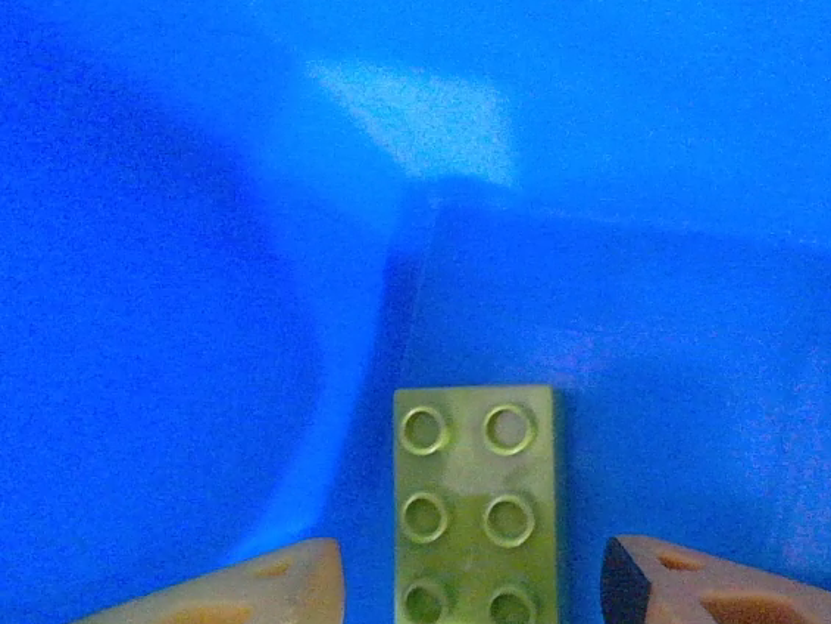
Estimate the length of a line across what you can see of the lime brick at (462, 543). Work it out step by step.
Physical size ~ 3.1 cm
Endpoints: (394, 543), (561, 543)
Size in the image = 561 - 394 = 167 px
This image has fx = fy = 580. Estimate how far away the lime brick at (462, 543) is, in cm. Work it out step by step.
Distance from the camera = focal length * physical size / size in the image = 580 * 3.1 / 167 = 10.8 cm
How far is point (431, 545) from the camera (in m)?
0.108
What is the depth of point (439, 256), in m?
0.134
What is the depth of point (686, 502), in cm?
11.3
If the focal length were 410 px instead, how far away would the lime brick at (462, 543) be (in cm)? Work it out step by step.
Distance from the camera = focal length * physical size / size in the image = 410 * 3.1 / 167 = 7.6 cm
